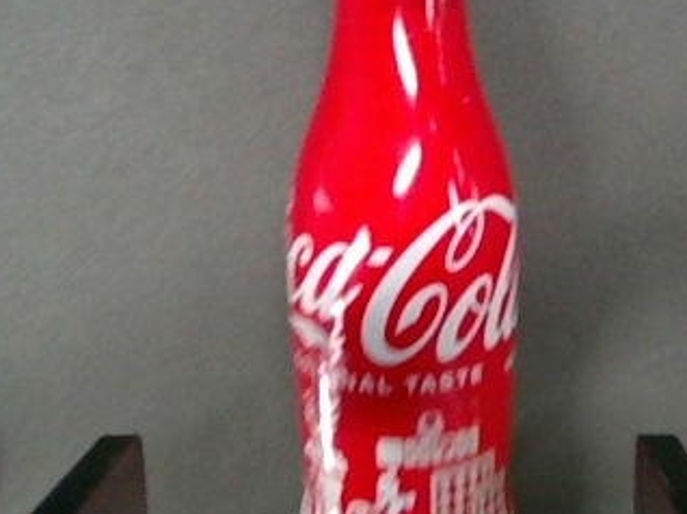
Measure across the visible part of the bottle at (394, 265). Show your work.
True size ≈ 4.8 cm
Opposite edges: (286, 265), (517, 265)
Size in pixels = 517 − 286 = 231 px
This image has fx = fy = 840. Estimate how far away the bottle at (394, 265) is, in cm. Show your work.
Distance = focal length × true size ÷ size in pixels = 840 × 4.8 ÷ 231 = 17.5 cm
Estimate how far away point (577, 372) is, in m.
0.217
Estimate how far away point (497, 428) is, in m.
0.180
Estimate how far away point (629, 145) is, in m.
0.207
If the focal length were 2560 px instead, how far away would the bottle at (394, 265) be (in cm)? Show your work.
Distance = focal length × true size ÷ size in pixels = 2560 × 4.8 ÷ 231 = 53.2 cm
